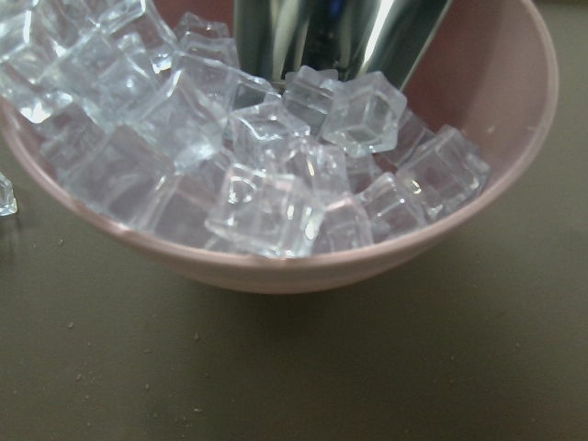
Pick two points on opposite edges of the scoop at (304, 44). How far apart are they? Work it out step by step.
Real span ≈ 7.8 cm
Opposite edges: (237, 44), (427, 44)
Span in the image = 427 − 237 = 190 px
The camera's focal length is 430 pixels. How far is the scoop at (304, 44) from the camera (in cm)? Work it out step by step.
Distance = focal length × real span ÷ span in the image = 430 × 7.8 ÷ 190 = 17.7 cm
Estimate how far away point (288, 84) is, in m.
0.171
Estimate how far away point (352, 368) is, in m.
0.212
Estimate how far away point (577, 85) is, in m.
0.270
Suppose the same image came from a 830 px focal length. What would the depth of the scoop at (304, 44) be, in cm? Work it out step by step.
Distance = focal length × real span ÷ span in the image = 830 × 7.8 ÷ 190 = 34.1 cm
